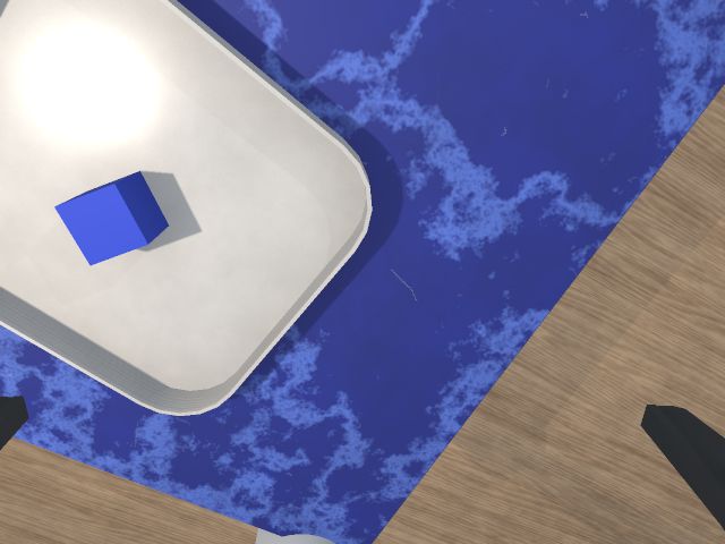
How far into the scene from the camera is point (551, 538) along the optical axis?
1.352 m

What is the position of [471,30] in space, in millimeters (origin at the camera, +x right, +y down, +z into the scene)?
(63, -139, 291)

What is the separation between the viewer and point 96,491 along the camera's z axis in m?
1.241

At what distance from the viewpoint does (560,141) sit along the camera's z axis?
317mm

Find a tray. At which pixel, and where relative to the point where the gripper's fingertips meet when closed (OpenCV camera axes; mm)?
[206, 177], offset (-94, -82, 231)

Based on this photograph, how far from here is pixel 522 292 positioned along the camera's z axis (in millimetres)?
355

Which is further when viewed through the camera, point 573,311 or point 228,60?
point 573,311

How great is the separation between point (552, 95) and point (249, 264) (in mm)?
218

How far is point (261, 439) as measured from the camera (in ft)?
1.297

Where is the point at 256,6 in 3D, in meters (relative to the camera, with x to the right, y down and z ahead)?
(-0.059, -0.149, 0.283)

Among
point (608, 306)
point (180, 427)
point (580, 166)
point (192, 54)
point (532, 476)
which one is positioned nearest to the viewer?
point (192, 54)

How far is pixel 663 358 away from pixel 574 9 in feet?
3.560

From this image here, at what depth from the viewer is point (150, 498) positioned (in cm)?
125.4

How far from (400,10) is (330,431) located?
11.68 inches

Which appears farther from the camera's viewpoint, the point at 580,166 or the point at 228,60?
the point at 580,166

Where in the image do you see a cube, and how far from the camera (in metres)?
[113,218], 0.284 metres

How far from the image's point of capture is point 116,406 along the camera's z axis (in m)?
0.380

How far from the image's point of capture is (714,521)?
4.423ft

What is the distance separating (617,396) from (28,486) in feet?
4.686
